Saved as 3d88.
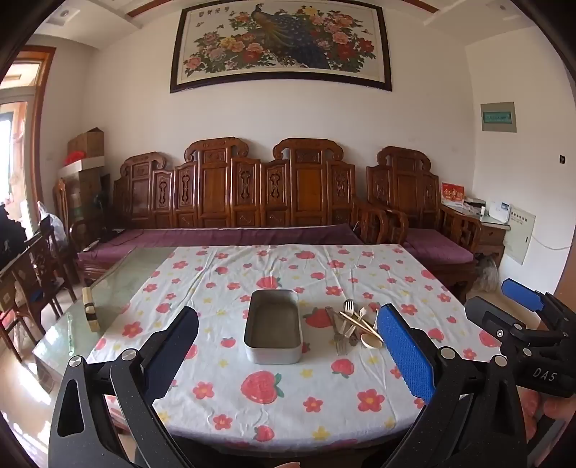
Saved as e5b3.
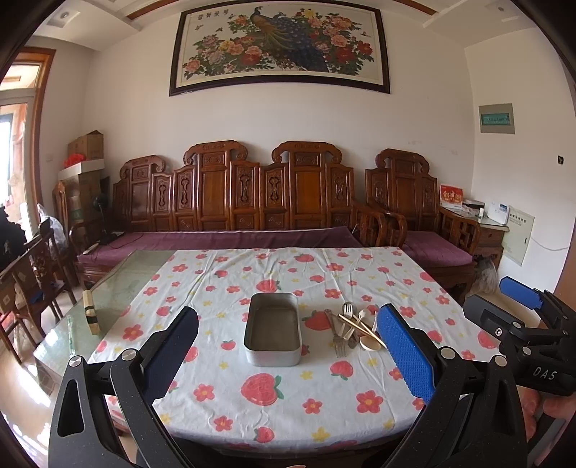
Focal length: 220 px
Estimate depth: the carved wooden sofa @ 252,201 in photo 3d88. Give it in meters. 1.59 meters.
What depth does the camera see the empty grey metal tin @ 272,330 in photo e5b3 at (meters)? 0.53 meters.
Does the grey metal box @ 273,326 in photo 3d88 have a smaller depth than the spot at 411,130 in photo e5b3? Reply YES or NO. YES.
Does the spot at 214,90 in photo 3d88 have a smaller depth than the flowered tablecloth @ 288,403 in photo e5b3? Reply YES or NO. NO.
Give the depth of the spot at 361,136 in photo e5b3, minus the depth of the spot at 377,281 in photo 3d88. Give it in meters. 0.80 meters.
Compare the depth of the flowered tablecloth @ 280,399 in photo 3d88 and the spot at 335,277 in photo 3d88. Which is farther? The spot at 335,277 in photo 3d88.
